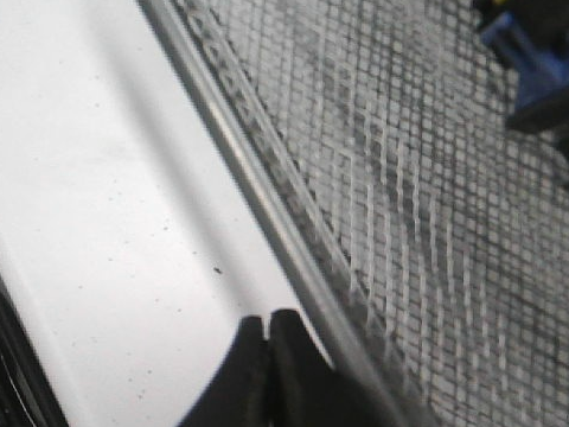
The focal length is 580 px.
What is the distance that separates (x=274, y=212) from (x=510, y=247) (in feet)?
0.289

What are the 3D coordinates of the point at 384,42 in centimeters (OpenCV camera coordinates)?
(3.5, -6.0, 20.7)

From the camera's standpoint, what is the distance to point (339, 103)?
0.201 meters

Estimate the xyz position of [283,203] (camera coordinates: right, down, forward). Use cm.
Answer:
(0.0, -0.3, 16.4)

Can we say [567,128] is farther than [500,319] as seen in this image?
No

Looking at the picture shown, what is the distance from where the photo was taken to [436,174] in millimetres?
201

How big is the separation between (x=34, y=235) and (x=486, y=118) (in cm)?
15.8

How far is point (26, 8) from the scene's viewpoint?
0.670 ft

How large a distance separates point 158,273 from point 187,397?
0.133 feet

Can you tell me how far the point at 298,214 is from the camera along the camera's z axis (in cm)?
16.4

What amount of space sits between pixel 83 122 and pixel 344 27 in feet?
0.316

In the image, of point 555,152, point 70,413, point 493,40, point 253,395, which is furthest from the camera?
point 555,152

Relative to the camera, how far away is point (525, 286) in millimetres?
200

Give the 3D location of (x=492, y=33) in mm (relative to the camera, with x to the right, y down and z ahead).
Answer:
(50, -44, 143)

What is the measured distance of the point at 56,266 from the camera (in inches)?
7.36

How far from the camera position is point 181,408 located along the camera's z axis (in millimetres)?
185

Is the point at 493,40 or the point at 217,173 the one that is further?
the point at 217,173

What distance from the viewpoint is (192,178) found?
0.198 meters

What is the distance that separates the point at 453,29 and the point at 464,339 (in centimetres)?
10.9

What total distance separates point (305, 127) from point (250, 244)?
44mm

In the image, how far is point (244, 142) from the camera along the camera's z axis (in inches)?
6.48

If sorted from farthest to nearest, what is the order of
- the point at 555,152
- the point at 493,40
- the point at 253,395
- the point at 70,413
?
the point at 555,152
the point at 70,413
the point at 493,40
the point at 253,395
